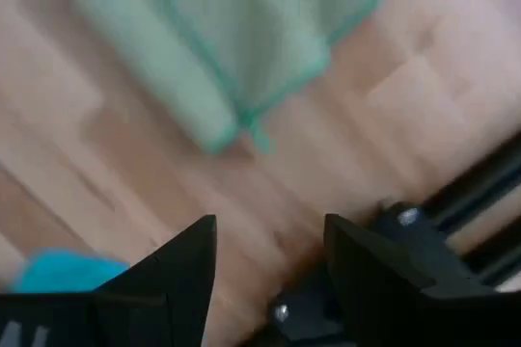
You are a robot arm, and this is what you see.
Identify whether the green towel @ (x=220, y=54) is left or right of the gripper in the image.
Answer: Left.
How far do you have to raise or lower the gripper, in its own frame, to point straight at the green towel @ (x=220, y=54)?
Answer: Up: 2.3 inches.
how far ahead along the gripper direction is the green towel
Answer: Around 4.6 inches.
